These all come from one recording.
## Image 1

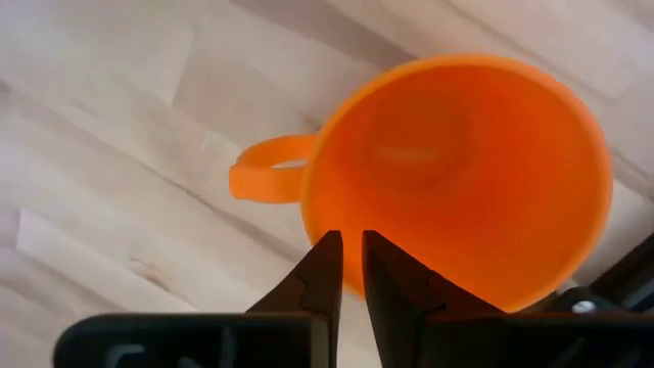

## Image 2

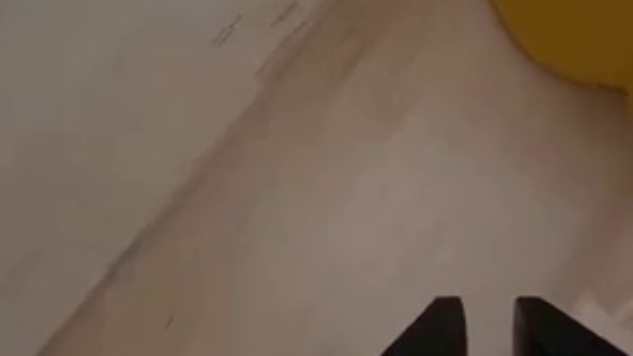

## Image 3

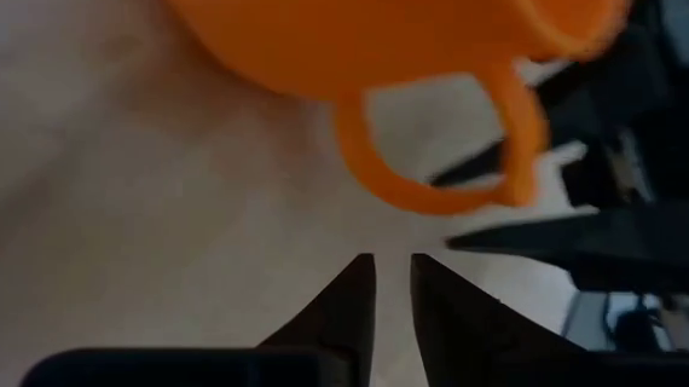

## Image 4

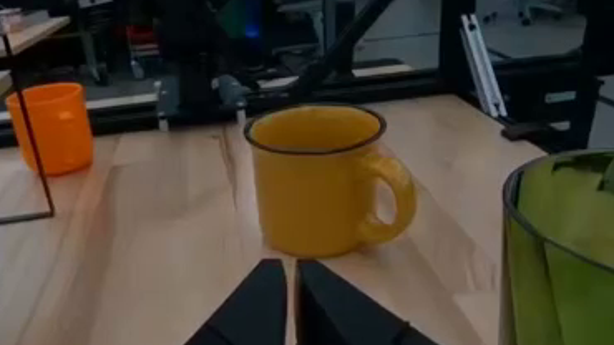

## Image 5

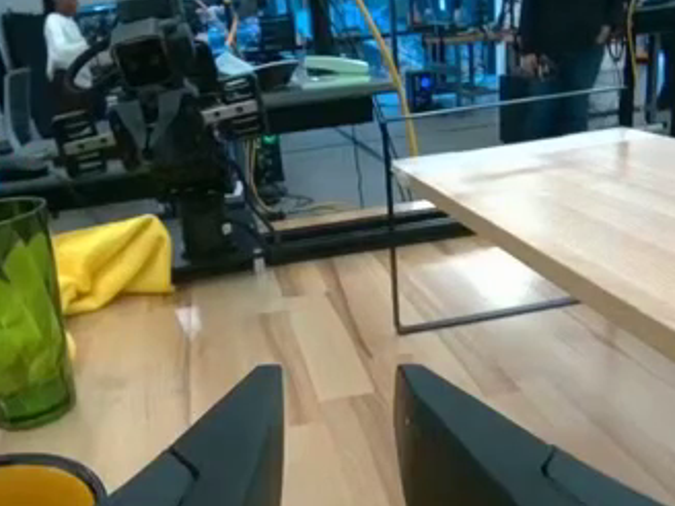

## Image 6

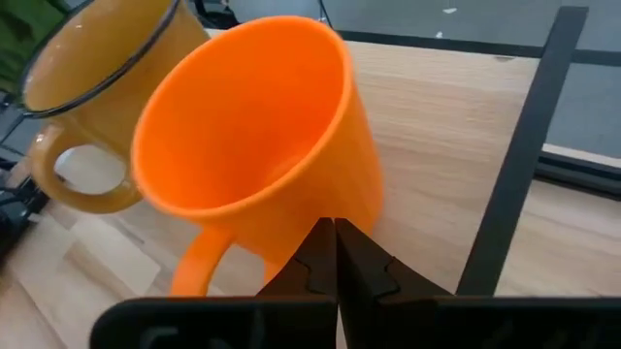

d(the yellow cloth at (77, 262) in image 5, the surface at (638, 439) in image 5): 535 millimeters
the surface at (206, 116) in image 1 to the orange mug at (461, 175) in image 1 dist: 149 millimeters
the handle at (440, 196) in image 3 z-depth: 113 millimeters
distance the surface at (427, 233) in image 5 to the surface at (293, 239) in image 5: 160 millimeters
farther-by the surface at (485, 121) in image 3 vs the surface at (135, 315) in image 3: 114 millimeters
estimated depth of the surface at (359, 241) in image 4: 436 millimeters
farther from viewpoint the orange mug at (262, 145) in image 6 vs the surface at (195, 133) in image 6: the orange mug at (262, 145) in image 6
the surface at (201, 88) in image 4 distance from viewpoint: 731 millimeters
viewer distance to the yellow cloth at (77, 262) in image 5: 682 millimeters
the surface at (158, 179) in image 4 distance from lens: 584 millimeters
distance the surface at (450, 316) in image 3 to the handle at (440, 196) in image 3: 48 millimeters
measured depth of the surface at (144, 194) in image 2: 231 millimeters
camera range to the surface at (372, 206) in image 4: 432 millimeters
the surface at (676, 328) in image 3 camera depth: 136 millimeters
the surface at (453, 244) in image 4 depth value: 448 millimeters
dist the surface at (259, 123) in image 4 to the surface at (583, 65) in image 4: 574 millimeters
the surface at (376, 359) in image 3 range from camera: 174 millimeters
